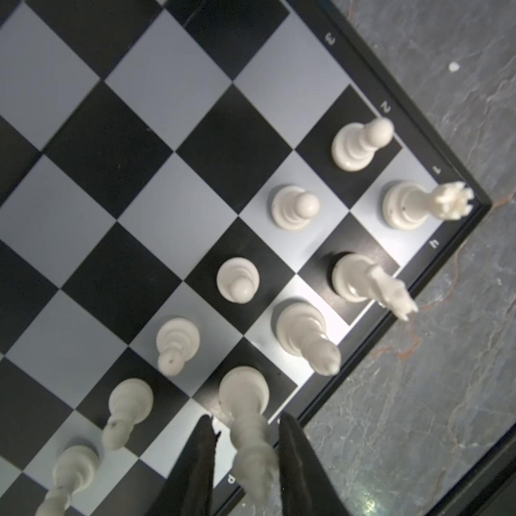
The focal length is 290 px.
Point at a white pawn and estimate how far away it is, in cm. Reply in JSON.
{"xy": [358, 140], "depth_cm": 9.9}
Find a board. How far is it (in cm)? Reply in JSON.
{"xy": [69, 151], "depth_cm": 10.1}
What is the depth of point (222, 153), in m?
0.107
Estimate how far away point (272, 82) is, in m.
0.106
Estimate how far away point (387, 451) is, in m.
0.149
